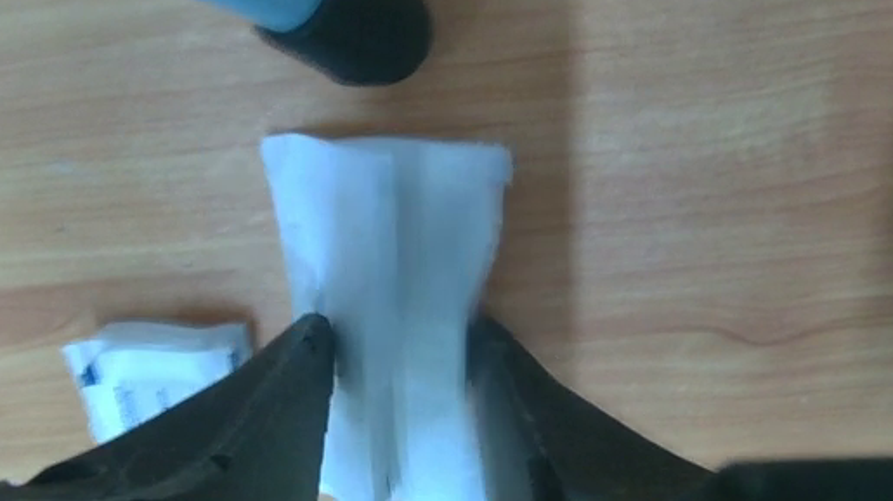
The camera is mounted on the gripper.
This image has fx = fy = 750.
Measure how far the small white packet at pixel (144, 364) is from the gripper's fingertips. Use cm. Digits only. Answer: 5.1
